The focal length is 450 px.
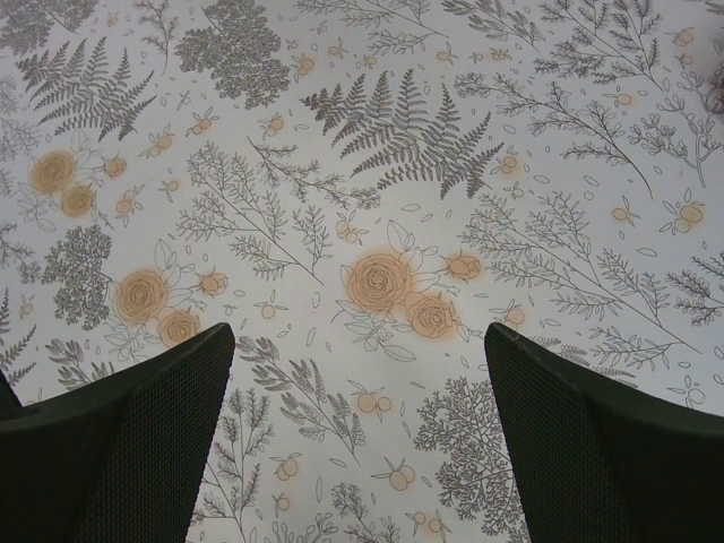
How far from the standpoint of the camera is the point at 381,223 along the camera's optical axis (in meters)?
0.307

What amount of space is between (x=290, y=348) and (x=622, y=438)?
0.779 ft

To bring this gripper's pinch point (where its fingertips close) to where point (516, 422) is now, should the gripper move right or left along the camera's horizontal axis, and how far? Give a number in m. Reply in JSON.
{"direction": "right", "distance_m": 0.043}

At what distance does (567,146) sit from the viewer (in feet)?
1.002

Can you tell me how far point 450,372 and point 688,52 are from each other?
28.6 centimetres

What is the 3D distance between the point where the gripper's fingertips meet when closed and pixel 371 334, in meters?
0.137

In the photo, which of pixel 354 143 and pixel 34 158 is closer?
pixel 354 143

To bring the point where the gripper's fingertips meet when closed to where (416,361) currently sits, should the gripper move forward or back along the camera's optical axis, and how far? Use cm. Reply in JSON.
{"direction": "forward", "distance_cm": 12.7}

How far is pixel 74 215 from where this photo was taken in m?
0.347

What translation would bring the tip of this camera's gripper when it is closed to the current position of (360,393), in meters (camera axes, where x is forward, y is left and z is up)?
(0.126, 0.000, -0.053)

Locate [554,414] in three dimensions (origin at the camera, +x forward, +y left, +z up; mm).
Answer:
(95, -41, -30)

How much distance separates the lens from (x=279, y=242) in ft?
1.029

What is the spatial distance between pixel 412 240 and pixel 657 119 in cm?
18.9

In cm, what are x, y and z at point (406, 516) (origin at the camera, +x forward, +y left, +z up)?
(25.1, -2.5, -13.6)

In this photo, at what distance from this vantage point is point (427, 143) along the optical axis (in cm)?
32.2

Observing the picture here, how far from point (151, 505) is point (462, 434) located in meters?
0.201

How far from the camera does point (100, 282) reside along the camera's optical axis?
0.325 m

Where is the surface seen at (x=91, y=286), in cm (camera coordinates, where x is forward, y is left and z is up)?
(32.5, 20.0, -0.8)

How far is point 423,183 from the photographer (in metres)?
0.312

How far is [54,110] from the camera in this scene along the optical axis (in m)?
0.384

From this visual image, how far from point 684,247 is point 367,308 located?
202mm

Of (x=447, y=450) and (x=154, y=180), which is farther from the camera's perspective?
(x=154, y=180)

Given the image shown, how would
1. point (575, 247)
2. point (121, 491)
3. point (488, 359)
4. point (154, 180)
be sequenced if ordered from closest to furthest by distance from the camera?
point (121, 491)
point (488, 359)
point (575, 247)
point (154, 180)

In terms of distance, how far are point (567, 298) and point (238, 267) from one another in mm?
219

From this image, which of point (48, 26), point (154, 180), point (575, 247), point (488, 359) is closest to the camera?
point (488, 359)

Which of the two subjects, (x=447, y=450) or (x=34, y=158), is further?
(x=34, y=158)

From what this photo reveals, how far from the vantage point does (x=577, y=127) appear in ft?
1.013
